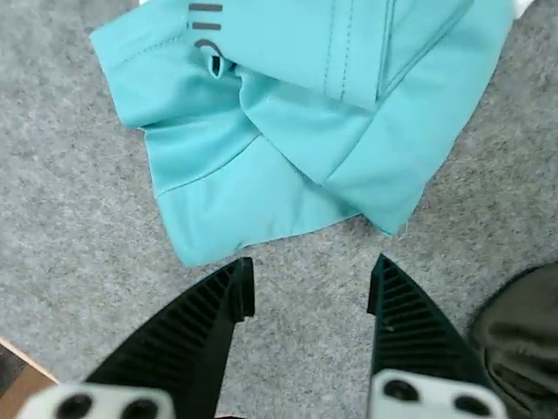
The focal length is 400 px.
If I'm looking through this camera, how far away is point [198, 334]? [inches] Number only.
3.7

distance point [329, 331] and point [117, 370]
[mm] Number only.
166

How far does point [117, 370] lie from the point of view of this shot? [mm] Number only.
83

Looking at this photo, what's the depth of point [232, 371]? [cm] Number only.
24.4

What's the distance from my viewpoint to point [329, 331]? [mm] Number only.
230

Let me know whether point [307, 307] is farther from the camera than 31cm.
No.

